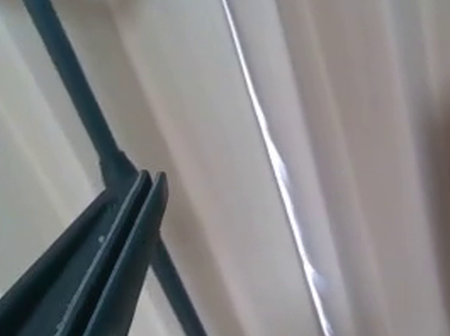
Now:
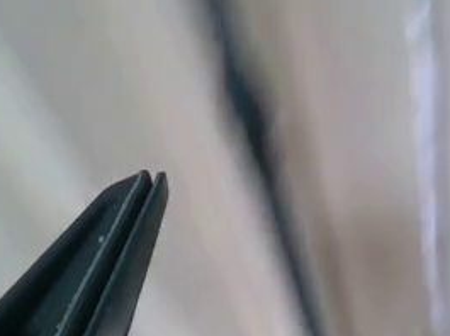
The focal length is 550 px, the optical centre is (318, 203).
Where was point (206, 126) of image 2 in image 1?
hidden
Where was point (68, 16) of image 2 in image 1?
out of view
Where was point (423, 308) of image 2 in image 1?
out of view
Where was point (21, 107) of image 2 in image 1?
out of view
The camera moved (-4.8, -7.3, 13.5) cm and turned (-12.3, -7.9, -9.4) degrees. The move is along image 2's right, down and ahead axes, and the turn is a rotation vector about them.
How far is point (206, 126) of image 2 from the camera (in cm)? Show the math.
In image 1: hidden, so can't triangulate
Depth by eye ≈ 60.9 cm
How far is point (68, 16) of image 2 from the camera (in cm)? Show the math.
In image 1: out of view, so can't triangulate
Depth by eye ≈ 50.9 cm
